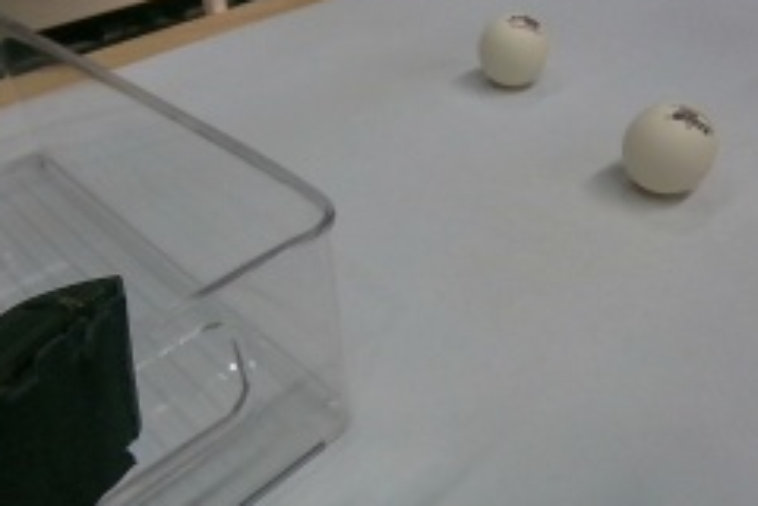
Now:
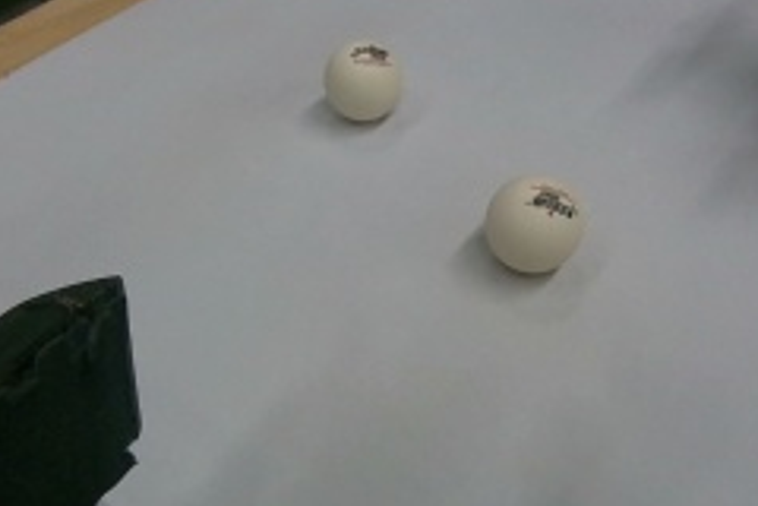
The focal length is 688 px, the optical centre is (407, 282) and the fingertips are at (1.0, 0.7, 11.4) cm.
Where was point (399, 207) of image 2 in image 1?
[539, 145]
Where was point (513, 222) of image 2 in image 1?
[651, 137]
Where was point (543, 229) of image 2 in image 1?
[679, 143]
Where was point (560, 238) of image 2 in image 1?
[695, 154]
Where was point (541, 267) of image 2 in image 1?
[674, 187]
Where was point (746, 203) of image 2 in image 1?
out of view
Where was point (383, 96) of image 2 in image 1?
[532, 61]
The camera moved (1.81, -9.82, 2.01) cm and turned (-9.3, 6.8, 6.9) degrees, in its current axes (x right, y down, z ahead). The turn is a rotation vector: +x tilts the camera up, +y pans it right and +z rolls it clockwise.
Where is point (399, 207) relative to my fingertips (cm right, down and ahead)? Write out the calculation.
Same point in image 1: (539, 145)
Lens distortion: small
With the camera's turn undone = (539, 145) rotated by (9.3, -6.8, -6.9) degrees = (435, 16)
Parallax in y = 16 − 207 = -191 px
Pixels from centre = 16 − 282 = -266 px
Depth = (focal length × move down − pixels from centre × move ahead) ÷ parallax = (688 × (-9.82) − (-266) × 2.01) ÷ (-191) = (-6756.16 − (-534.66)) ÷ (-191) = -6221.5 ÷ (-191) = 32.6 cm
Right of the camera = (x − centre x) × depth ÷ focal length = (399 − 407) × 32.6 ÷ 688 = -0.4 cm
Down from the camera = (y − centre y) × depth ÷ focal length = (207 − 282) × 32.6 ÷ 688 = -3.6 cm
Offset = (right, down, depth) − fingertips = (-0.4, -3.6, 32.6) − (1.0, 0.7, 11.4) = (-1.4, -4.3, 21.2) cm
Between the fingers? no
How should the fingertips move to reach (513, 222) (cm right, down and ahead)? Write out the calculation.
Same point in image 1: (651, 137)
Lens distortion: small
With the camera's turn undone = (651, 137) rotated by (9.3, -6.8, -6.9) degrees = (546, -2)
Parallax in y = -2 − 222 = -224 px
Pixels from centre = -2 − 282 = -284 px
Depth = (focal length × move down − pixels from centre × move ahead) ÷ parallax = (688 × (-9.82) − (-284) × 2.01) ÷ (-224) = (-6756.16 − (-570.84)) ÷ (-224) = -6185.32 ÷ (-224) = 27.6 cm
Right of the camera = (x − centre x) × depth ÷ focal length = (513 − 407) × 27.6 ÷ 688 = 4.3 cm
Down from the camera = (y − centre y) × depth ÷ focal length = (222 − 282) × 27.6 ÷ 688 = -2.4 cm
Offset = (right, down, depth) − fingertips = (4.3, -2.4, 27.6) − (1.0, 0.7, 11.4) = (3.3, -3.1, 16.2) cm
Between the fingers? no
